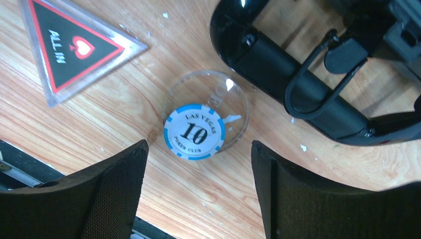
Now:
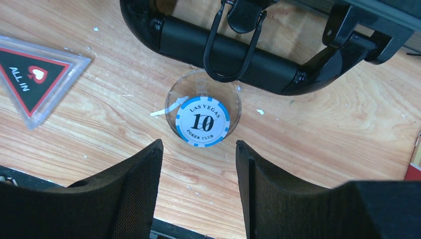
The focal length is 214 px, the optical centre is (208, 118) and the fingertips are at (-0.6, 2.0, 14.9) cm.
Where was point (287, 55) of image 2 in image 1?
[351, 100]
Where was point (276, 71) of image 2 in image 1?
[344, 120]
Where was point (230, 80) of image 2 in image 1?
[301, 117]
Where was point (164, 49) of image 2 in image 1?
[239, 63]
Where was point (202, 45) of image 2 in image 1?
[285, 75]
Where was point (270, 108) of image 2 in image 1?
[314, 146]
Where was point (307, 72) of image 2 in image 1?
[376, 130]
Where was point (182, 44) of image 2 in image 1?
[265, 67]
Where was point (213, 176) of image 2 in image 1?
[233, 198]
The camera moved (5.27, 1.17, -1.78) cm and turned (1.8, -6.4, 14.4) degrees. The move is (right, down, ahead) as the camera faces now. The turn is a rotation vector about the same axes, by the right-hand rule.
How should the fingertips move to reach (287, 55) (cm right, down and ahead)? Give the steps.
Same point in image 1: (351, 100)
Lens distortion: small
With the camera's turn undone = (351, 100) rotated by (-1.8, 6.4, -14.4) degrees = (378, 65)
Parallax in x = 378 − 287 = 91 px
Pixels from centre = 378 − 208 = 170 px
Depth = (focal length × move right − pixels from centre × move ahead) ÷ parallax = (214 × 5.27 − 170 × (-1.78)) ÷ 91 = (1127.78 − (-302.6)) ÷ 91 = 1430.38 ÷ 91 = 15.7 cm
Right of the camera = (x − centre x) × depth ÷ focal length = (287 − 208) × 15.7 ÷ 214 = 5.8 cm
Down from the camera = (y − centre y) × depth ÷ focal length = (55 − 118) × 15.7 ÷ 214 = -4.6 cm
Offset = (right, down, depth) − fingertips = (5.8, -4.6, 15.7) − (-0.6, 2.0, 14.9) = (6.4, -6.6, 0.8) cm
Between the fingers? no
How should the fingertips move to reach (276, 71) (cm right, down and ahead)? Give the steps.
Same point in image 1: (344, 120)
Lens distortion: small
With the camera's turn undone = (344, 120) rotated by (-1.8, 6.4, -14.4) degrees = (376, 87)
Parallax in x = 376 − 276 = 100 px
Pixels from centre = 376 − 208 = 168 px
Depth = (focal length × move right − pixels from centre × move ahead) ÷ parallax = (214 × 5.27 − 168 × (-1.78)) ÷ 100 = (1127.78 − (-299.04)) ÷ 100 = 1426.82 ÷ 100 = 14.3 cm
Right of the camera = (x − centre x) × depth ÷ focal length = (276 − 208) × 14.3 ÷ 214 = 4.5 cm
Down from the camera = (y − centre y) × depth ÷ focal length = (71 − 118) × 14.3 ÷ 214 = -3.1 cm
Offset = (right, down, depth) − fingertips = (4.5, -3.1, 14.3) − (-0.6, 2.0, 14.9) = (5.1, -5.1, -0.6) cm
Between the fingers? no
